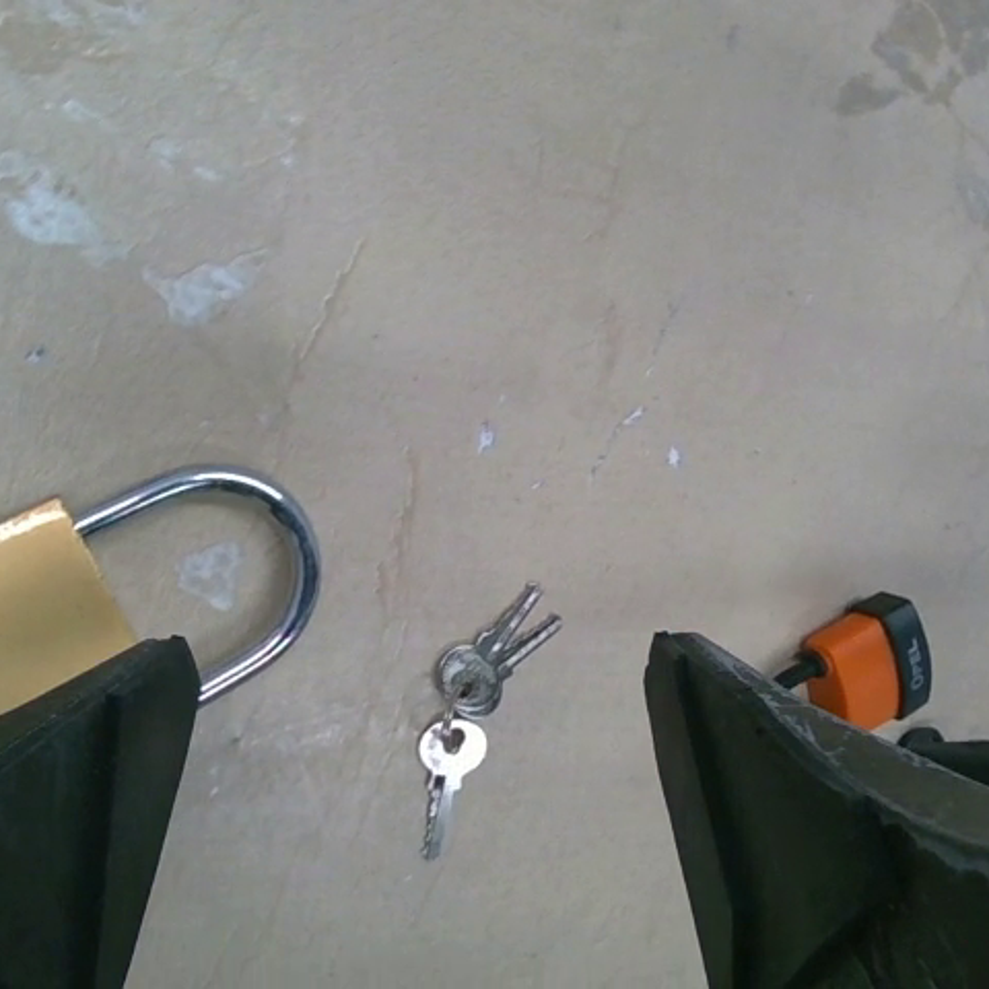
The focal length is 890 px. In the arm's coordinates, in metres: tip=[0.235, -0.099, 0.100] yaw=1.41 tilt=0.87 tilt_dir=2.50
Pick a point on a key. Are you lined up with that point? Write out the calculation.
Key: at (454, 746)
Spot straight below the gripper: (267, 571)
Gap right in the image ≈ 0.054 m
Gap up in the image ≈ -0.055 m
Image right, in the arm's axes = (cos(yaw), sin(yaw)) = (cos(1.41), sin(1.41)) = (0.160, 0.987)
Image up, in the arm's axes = (-sin(yaw), cos(yaw)) = (-0.987, 0.160)
Move = gap right * image right + gap up * image up = 0.054 * (0.160, 0.987) + (-0.055) * (-0.987, 0.160) = (0.063, 0.044) m
Goal = tip + move = (0.235, -0.099) + (0.063, 0.044) = (0.298, -0.055) m
Distance to move = sqrt(0.063^2 + 0.044^2) = 0.077 m
Lined up (within 0.02 m)? 0.077 >= 0.02, so no
